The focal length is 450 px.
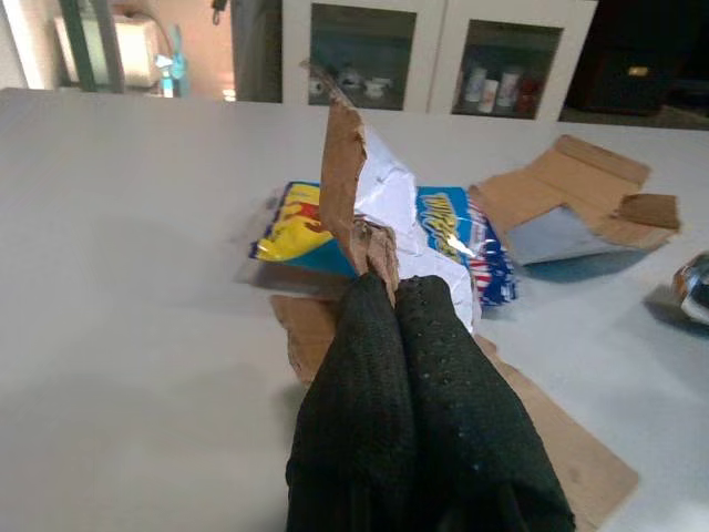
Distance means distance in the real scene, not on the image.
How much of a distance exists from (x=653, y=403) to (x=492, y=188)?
22.1 cm

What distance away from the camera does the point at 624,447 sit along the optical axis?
187 mm

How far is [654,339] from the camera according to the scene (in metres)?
0.253

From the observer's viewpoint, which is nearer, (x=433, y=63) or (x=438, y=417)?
(x=438, y=417)

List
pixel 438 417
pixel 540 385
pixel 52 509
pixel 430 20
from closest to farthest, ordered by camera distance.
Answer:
pixel 438 417 < pixel 52 509 < pixel 540 385 < pixel 430 20

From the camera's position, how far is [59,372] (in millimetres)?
192

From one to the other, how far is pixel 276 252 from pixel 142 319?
75mm

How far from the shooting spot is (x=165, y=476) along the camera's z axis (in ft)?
0.525

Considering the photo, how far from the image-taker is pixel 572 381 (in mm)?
218

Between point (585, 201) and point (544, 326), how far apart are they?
0.631ft

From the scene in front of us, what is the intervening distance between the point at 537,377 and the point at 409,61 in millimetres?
1017

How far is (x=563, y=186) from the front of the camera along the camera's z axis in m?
0.413

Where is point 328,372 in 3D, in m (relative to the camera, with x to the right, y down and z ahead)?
(-0.005, 0.016, 0.069)

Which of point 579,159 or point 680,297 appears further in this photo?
point 579,159

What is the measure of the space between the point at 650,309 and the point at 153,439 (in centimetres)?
28.1

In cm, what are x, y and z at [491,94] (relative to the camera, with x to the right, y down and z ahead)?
(33.4, -44.8, 115.9)

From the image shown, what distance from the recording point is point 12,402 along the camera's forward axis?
17.8cm

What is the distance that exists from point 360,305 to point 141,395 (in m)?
0.147

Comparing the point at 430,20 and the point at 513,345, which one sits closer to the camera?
the point at 513,345

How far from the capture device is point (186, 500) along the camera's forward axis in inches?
6.06

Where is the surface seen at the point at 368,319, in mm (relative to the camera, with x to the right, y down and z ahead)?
(1, 8, 75)

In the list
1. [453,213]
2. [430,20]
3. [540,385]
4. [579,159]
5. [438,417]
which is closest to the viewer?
[438,417]

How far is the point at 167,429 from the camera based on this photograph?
0.175 m
